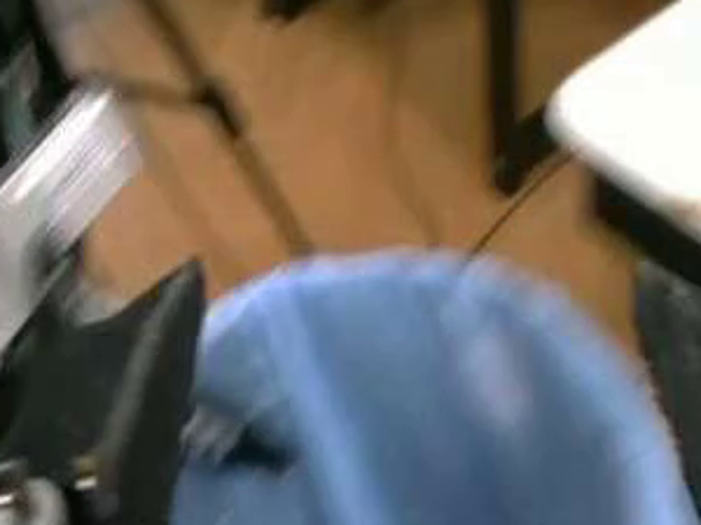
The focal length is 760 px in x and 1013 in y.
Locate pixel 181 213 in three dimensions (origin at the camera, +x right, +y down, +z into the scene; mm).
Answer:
(-377, -83, 1688)

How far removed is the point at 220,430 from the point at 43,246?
105 mm

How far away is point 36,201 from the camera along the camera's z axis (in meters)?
0.287

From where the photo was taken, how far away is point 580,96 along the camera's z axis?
0.363 meters

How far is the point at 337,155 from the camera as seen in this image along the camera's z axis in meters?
1.765

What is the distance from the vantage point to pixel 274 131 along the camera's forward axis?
1857 mm

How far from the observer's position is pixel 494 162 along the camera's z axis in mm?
1558

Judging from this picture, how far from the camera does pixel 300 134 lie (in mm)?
1833

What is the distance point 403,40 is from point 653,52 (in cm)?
168.8

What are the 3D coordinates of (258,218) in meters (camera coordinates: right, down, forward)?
(-0.198, -0.072, 1.628)

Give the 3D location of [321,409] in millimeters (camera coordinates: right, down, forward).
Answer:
(-13, 51, 349)

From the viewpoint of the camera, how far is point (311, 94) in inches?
76.06

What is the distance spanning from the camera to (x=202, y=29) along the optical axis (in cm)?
224.1

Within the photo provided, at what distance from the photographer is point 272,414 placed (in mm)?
349
